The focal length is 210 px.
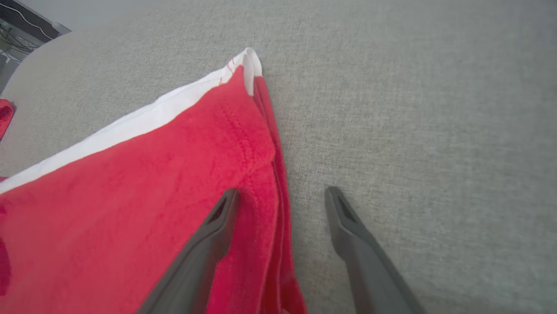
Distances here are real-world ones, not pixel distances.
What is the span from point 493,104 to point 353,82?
0.078 metres

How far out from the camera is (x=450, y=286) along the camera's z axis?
0.090 meters

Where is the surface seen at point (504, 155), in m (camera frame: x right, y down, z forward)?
(0.116, 0.000, 0.103)

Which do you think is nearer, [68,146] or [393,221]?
[393,221]

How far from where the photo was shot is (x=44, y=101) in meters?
0.257

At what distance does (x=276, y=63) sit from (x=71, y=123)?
0.734ft

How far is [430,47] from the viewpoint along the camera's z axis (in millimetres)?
137

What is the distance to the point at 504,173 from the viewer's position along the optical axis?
100 mm

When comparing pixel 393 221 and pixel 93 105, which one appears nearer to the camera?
pixel 393 221

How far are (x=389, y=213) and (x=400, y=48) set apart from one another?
0.111 metres

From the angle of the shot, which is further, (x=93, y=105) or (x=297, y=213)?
(x=93, y=105)

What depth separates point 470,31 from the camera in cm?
13.2

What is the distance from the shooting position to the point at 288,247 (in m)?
0.110

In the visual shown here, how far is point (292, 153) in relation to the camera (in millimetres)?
134

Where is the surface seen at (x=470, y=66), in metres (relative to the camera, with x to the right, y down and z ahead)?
(0.119, -0.054, 0.126)

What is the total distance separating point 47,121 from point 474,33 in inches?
16.03

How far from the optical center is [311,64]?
158 millimetres

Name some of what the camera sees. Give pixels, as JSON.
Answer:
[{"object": "red fabric", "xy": [131, 196]}]
